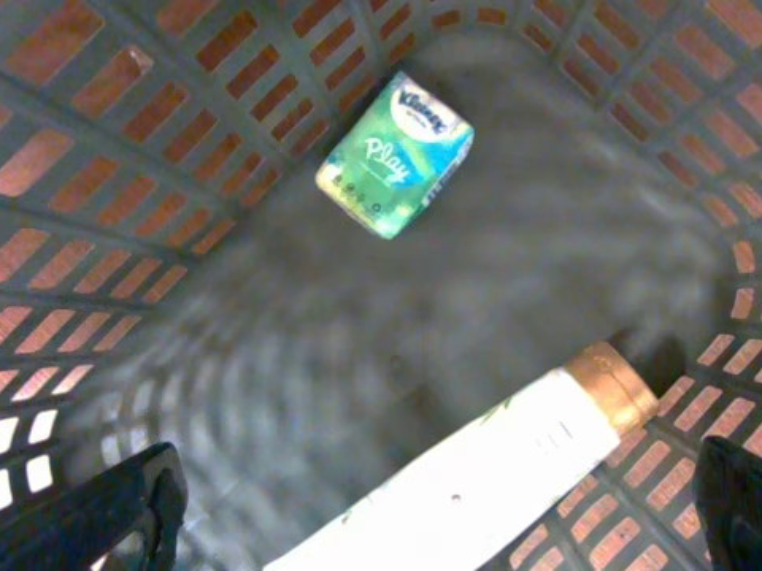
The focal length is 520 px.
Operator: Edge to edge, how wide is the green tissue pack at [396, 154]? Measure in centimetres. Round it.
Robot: 8cm
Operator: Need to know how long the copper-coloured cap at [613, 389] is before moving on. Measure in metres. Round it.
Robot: 0.05m
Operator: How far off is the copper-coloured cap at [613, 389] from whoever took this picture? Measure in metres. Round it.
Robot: 0.25m
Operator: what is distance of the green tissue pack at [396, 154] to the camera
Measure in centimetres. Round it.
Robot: 26cm
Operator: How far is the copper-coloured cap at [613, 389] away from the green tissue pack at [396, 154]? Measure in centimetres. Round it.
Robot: 16cm
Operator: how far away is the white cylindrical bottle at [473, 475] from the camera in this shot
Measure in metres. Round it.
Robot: 0.25m
